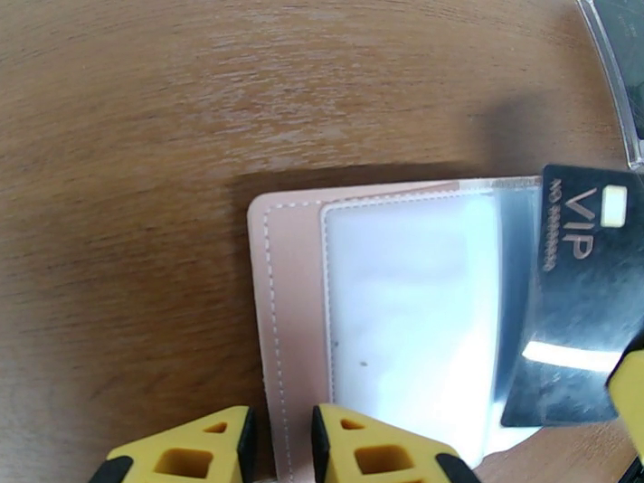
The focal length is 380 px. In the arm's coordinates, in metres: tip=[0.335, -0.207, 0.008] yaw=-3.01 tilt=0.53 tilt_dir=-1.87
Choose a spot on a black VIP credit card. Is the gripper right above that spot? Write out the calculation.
Black VIP credit card: at (601, 263)
Where the gripper would land: (298, 411)
Error right in the picture: about 0.078 m
Error up in the picture: about 0.037 m
Picture right, in the arm's axes = (cos(yaw), sin(yaw)) = (cos(-3.01), sin(-3.01)) = (-0.991, -0.131)
Picture up, in the arm's axes = (-sin(yaw), cos(yaw)) = (0.131, -0.991)
Move = error right * picture right + error up * picture up = 0.078 * (-0.991, -0.131) + 0.037 * (0.131, -0.991) = (-0.072, -0.047) m
New position = tip + move = (0.335, -0.207) + (-0.072, -0.047) = (0.263, -0.254) m
Length of the move = sqrt((-0.072)^2 + (-0.047)^2) = 0.086 m
Lined up (within 0.02 m)? 0.086 >= 0.02, so no
